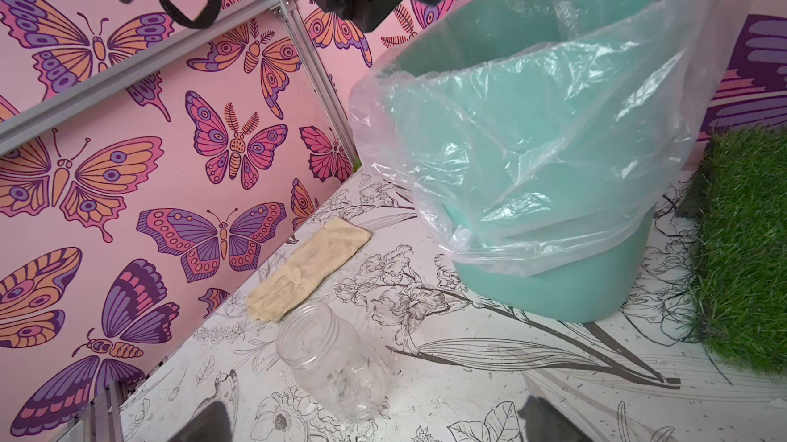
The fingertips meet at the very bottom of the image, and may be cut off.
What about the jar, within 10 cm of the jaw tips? no
